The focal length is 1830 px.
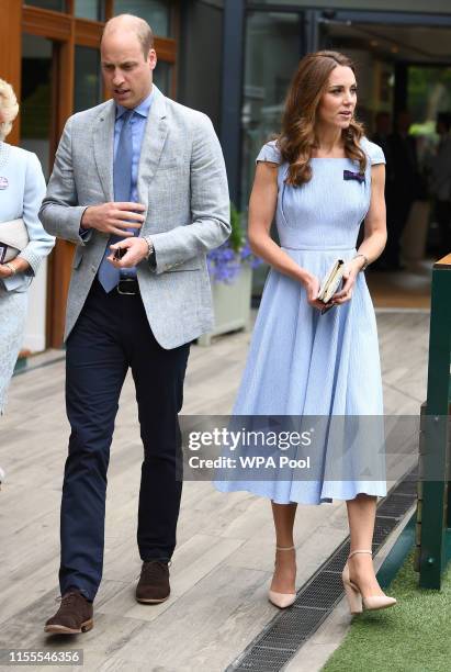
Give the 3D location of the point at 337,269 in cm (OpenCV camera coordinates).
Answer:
(35, -21, 568)

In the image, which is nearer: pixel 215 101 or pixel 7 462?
pixel 7 462

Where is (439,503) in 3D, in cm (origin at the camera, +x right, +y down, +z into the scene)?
(72, 57, 618)

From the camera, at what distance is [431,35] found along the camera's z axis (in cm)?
2199

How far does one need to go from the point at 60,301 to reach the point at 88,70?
5.60ft

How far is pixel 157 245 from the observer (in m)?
5.62

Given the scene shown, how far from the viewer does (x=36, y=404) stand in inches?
420

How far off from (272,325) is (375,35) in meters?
16.5

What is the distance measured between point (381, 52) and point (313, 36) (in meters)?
8.49

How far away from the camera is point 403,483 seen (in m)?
8.60

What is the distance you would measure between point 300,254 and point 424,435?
2.76ft

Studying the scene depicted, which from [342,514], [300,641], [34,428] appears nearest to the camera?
[300,641]

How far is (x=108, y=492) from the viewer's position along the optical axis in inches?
318

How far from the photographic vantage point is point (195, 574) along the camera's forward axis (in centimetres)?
656

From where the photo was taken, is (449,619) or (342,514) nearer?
(449,619)

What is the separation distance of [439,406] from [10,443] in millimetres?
3682

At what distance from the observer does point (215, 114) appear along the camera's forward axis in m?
16.9

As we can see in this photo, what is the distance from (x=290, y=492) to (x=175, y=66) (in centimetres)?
1032

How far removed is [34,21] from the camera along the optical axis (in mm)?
12057

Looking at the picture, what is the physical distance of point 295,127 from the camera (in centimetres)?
583

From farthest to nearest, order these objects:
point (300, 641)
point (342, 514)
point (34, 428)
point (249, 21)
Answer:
point (249, 21) > point (34, 428) > point (342, 514) > point (300, 641)

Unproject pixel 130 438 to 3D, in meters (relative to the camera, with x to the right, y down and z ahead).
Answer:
(-0.50, 0.54, 9.53)

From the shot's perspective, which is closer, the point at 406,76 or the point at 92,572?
the point at 92,572
